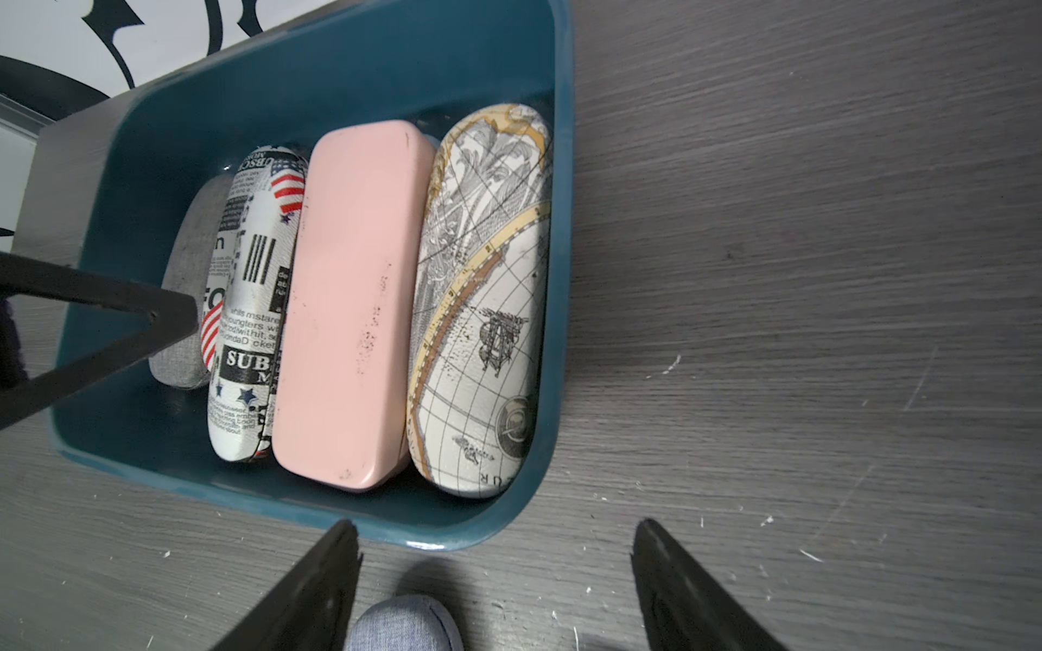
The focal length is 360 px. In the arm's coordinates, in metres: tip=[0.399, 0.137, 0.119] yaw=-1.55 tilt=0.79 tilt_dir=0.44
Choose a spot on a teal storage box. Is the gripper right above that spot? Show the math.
Teal storage box: pixel (508, 508)
Going straight down, the gripper lands at: (579, 481)
Error right in the image ≈ -0.011 m
Error up in the image ≈ 0.000 m
Image right, in the arm's axes = (cos(yaw), sin(yaw)) = (cos(-1.55), sin(-1.55)) = (0.021, -1.000)
Image up, in the arm's axes = (-sin(yaw), cos(yaw)) = (1.000, 0.021)
Move = error right * image right + error up * image up = -0.011 * (0.021, -1.000) + 0.000 * (1.000, 0.021) = (0.000, 0.011) m
Target = tip + move = (0.399, 0.137) + (0.000, 0.011) = (0.399, 0.148) m
Length of the move = sqrt(0.000^2 + 0.011^2) = 0.011 m
Lined up (within 0.02 m)? 0.011 < 0.02, so yes
